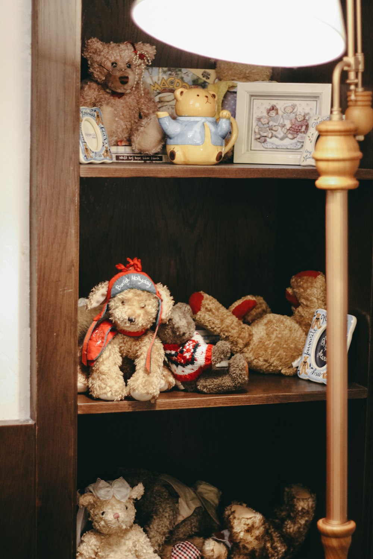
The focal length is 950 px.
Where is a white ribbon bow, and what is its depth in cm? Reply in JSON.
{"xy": [110, 489], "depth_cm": 197.8}
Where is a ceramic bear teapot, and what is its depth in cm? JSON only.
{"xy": [197, 128], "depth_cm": 187.7}
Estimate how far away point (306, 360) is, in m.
2.020
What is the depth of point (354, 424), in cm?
198.2
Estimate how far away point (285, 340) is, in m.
2.059
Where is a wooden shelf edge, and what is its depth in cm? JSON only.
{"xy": [243, 397], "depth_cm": 188.9}
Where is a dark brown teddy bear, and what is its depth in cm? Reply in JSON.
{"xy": [174, 509], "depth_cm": 209.4}
